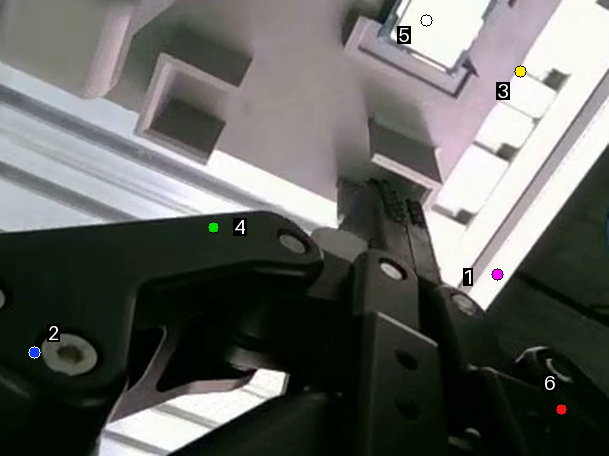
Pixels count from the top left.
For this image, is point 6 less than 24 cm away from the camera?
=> Yes
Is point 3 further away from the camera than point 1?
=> No
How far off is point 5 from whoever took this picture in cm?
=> 27.6 cm from the camera.
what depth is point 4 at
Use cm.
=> 11.1 cm.
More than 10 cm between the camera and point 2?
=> No
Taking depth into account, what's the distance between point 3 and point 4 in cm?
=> My estimate is 23.5 cm.
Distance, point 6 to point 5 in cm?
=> Just about 20.6 cm.
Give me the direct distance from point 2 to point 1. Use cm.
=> Roughly 31.4 cm.
